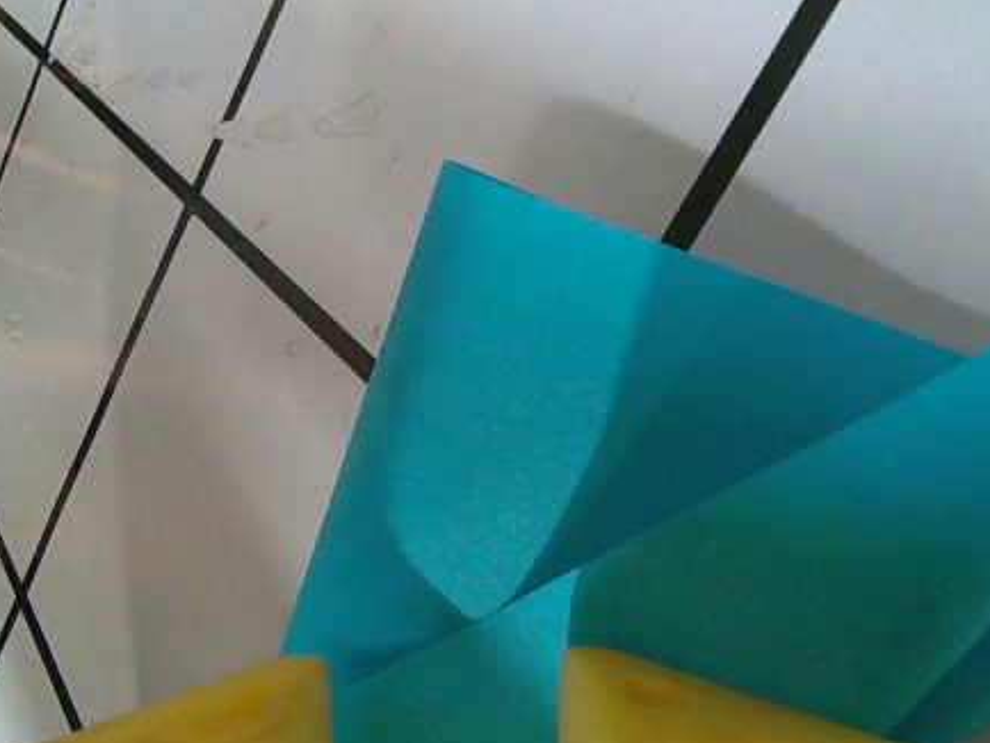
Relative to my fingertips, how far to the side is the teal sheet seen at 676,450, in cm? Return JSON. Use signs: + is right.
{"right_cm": 2.3}
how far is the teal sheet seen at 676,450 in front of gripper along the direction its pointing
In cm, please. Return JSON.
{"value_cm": 0.7}
